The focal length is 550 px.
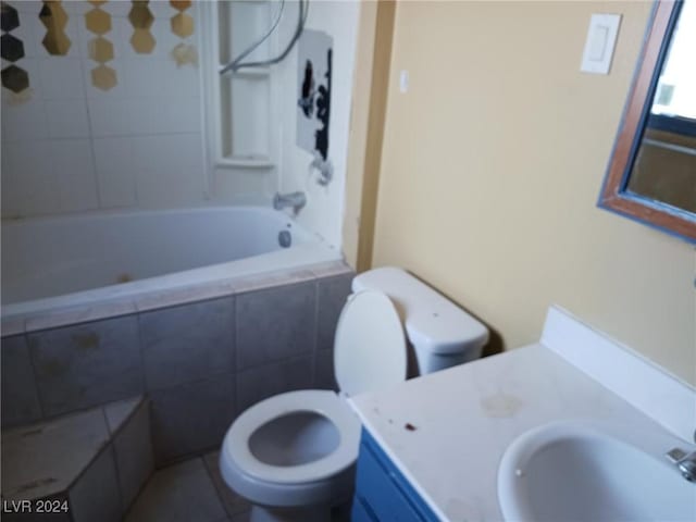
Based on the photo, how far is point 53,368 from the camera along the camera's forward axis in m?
1.54

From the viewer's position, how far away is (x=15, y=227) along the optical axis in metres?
2.22

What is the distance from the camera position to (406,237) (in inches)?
67.9

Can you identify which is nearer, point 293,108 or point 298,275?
point 298,275

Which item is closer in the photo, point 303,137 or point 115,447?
point 115,447

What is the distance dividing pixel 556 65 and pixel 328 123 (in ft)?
3.26

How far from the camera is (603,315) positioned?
1.14 meters

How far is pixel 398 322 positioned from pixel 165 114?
1556mm

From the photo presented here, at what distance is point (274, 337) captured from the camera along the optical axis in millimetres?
1872

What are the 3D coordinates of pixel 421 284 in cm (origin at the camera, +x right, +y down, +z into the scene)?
(22, 7, 160)

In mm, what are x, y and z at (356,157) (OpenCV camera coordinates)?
(27, -344, 1809)

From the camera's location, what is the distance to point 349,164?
1.86m

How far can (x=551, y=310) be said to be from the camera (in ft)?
4.03

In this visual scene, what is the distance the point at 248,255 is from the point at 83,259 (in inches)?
28.0

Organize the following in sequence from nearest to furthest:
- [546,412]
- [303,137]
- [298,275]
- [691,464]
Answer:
[691,464] < [546,412] < [298,275] < [303,137]

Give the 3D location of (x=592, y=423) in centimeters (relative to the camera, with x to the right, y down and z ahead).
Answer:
(45, 30, 100)

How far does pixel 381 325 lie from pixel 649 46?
90cm

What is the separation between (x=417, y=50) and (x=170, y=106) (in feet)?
4.19

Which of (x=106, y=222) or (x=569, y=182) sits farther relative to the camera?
(x=106, y=222)

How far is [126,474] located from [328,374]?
0.76 m

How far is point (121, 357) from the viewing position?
1630mm

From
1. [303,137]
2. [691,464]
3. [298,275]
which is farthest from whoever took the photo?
[303,137]

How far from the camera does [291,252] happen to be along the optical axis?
203 cm
